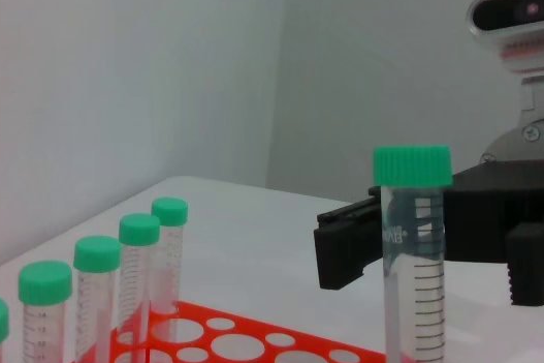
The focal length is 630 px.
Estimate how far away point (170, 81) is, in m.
0.67
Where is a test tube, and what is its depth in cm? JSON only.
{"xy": [45, 280], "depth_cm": 25.3}
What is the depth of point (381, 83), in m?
0.94
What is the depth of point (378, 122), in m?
0.94
